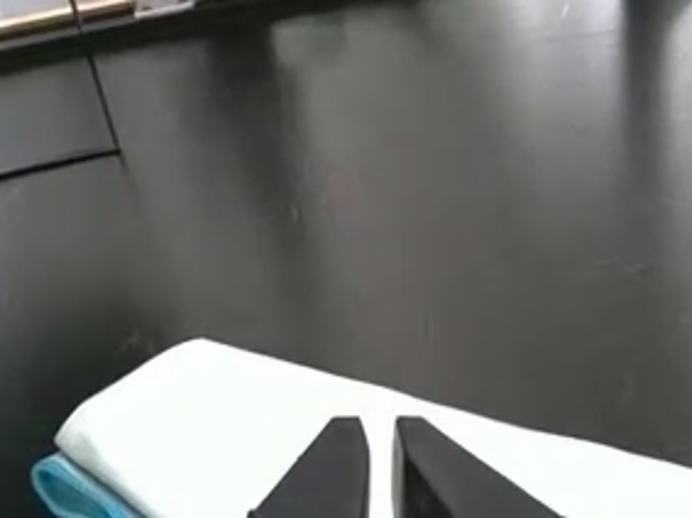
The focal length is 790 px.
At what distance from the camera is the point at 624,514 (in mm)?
207

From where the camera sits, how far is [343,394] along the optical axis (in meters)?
0.269

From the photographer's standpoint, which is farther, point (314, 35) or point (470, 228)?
point (314, 35)

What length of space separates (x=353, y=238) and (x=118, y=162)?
7.22 inches

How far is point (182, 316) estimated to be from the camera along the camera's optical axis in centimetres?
33.6

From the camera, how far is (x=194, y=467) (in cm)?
24.2

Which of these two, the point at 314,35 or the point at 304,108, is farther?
the point at 314,35

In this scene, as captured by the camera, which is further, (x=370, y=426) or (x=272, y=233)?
(x=272, y=233)

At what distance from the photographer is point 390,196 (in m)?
0.397

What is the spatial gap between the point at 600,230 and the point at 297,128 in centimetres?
20.2

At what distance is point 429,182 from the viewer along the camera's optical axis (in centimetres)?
40.6

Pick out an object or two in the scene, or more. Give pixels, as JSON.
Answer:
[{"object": "folded cloth", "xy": [546, 485]}]

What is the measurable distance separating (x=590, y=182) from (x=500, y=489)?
325 millimetres

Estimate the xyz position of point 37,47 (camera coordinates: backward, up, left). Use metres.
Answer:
(-0.683, 0.182, 0.266)

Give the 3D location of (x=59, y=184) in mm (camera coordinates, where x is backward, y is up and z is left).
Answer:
(-463, 44, 169)

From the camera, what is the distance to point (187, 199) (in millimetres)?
426

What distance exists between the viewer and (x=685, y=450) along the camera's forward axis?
0.798ft

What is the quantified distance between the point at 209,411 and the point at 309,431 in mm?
36
